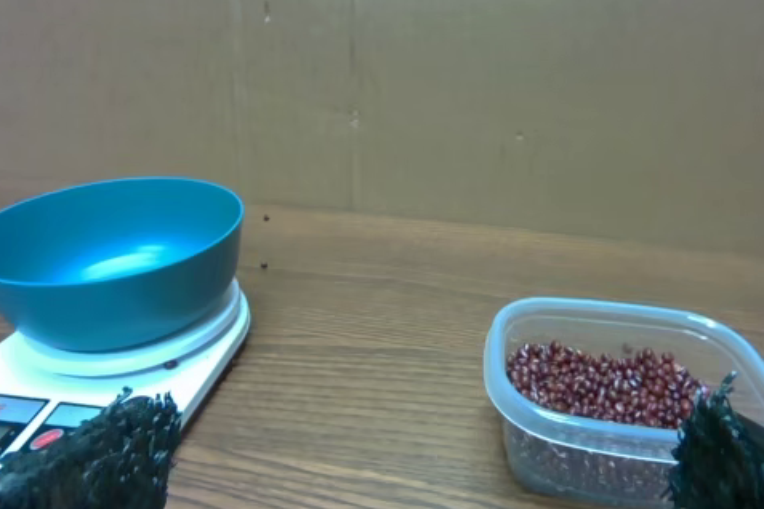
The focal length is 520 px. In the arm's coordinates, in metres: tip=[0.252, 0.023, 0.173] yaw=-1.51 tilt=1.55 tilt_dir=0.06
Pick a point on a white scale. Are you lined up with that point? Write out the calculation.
White scale: pixel (32, 389)
Going straight down, the gripper lands: below the image
Offset right in the image ≈ -0.238 m
Offset up in the image ≈ 0.170 m
Image right, in the arm's axes = (cos(yaw), sin(yaw)) = (cos(-1.51), sin(-1.51)) = (0.061, -0.998)
Image up, in the arm's axes = (-sin(yaw), cos(yaw)) = (0.998, 0.061)
Move = offset right × image right + offset up × image up = -0.238 × (0.061, -0.998) + 0.170 × (0.998, 0.061) = (0.155, 0.248) m
Goal = tip + move = (0.252, 0.023) + (0.155, 0.248) = (0.407, 0.271) m
Distance to move = √(0.155² + 0.248²) = 0.292 m
Lined up (within 0.02 m)? 0.292 ≥ 0.02, so no
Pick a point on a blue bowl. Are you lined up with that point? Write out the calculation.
Blue bowl: pixel (101, 263)
Going straight down, the gripper lands: below the image
Offset right in the image ≈ -0.257 m
Offset up in the image ≈ 0.285 m
Image right, in the arm's axes = (cos(yaw), sin(yaw)) = (cos(-1.51), sin(-1.51)) = (0.061, -0.998)
Image up, in the arm's axes = (-sin(yaw), cos(yaw)) = (0.998, 0.061)
Move = offset right × image right + offset up × image up = -0.257 × (0.061, -0.998) + 0.285 × (0.998, 0.061) = (0.269, 0.274) m
Goal = tip + move = (0.252, 0.023) + (0.269, 0.274) = (0.521, 0.297) m
Distance to move = √(0.269² + 0.274²) = 0.384 m
Lined up (within 0.02 m)? 0.384 ≥ 0.02, so no
